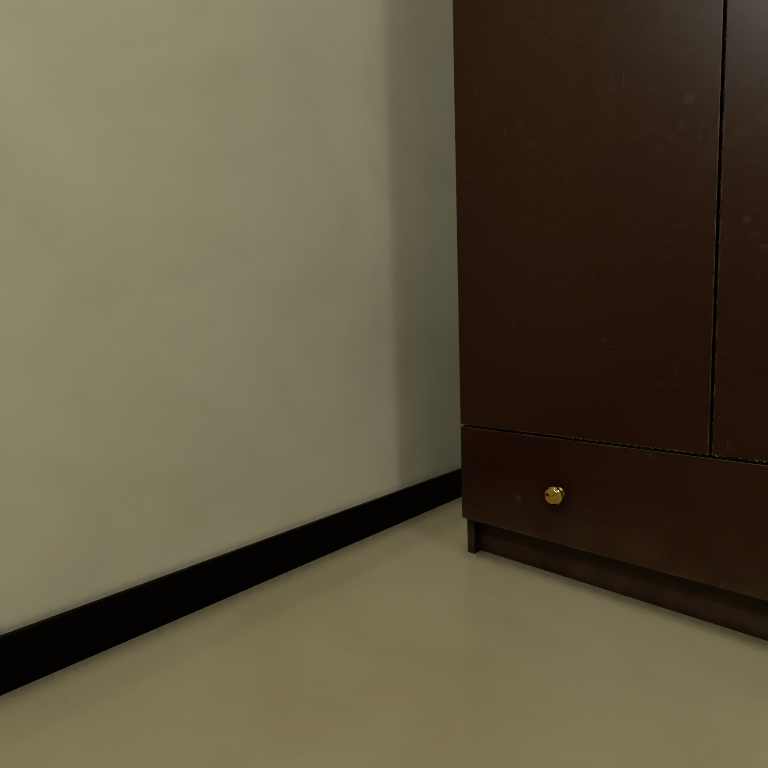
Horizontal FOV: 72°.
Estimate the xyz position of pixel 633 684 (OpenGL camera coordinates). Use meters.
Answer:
(0.333, -0.402, -0.704)

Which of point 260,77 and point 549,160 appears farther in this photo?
point 260,77

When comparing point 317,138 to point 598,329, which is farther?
point 317,138

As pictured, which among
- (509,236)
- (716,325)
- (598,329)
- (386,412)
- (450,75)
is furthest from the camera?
(450,75)

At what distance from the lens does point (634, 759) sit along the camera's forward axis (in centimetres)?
58.4

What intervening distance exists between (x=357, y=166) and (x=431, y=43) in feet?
1.450

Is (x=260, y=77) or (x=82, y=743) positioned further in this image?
(x=260, y=77)

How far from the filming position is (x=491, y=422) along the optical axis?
1.032m

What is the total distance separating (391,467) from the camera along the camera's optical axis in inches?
50.81

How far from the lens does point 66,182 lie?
0.759 meters

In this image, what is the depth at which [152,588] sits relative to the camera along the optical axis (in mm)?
868

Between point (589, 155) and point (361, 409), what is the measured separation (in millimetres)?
676

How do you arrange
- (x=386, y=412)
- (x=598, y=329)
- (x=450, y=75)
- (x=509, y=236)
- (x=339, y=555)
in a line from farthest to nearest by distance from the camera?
(x=450, y=75) > (x=386, y=412) > (x=339, y=555) > (x=509, y=236) > (x=598, y=329)

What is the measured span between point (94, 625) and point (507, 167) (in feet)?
3.355

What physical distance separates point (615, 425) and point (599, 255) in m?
0.279

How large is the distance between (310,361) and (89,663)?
62.7 cm

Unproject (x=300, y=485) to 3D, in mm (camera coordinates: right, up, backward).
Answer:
(-173, -210, -1092)

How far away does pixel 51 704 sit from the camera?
2.310 ft

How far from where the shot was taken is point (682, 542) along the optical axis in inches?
32.03

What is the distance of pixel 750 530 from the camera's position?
75.0cm

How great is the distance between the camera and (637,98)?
794 millimetres

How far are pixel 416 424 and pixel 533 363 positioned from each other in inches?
18.05

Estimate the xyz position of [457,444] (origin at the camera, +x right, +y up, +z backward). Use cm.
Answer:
(20.7, -17.0, -148.4)
